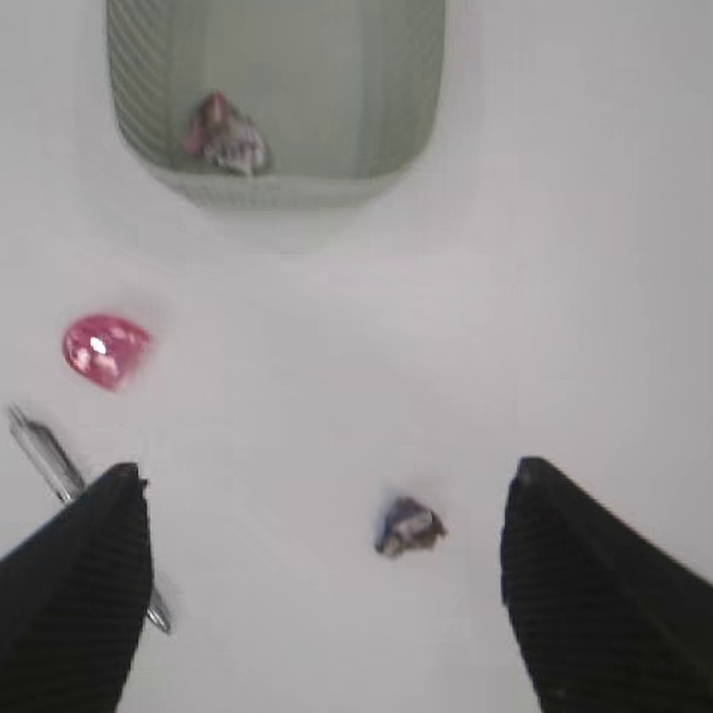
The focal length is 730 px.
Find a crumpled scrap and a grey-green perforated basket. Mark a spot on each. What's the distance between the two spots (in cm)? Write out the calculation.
Crumpled scrap: pixel (228, 134), depth ≈ 40.9 cm
Grey-green perforated basket: pixel (165, 89), depth ≈ 41.2 cm
Gap in the image plane ≈ 4.4 cm
Depth gap = 41.2 − 40.9 = 0.3 cm
Straight-line distance = √(gap in the image plane² + depth gap²) = √(4.4² + 0.3²) = 4.4 cm
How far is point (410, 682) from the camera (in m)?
0.393
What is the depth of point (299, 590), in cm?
39.3
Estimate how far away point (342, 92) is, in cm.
42.6
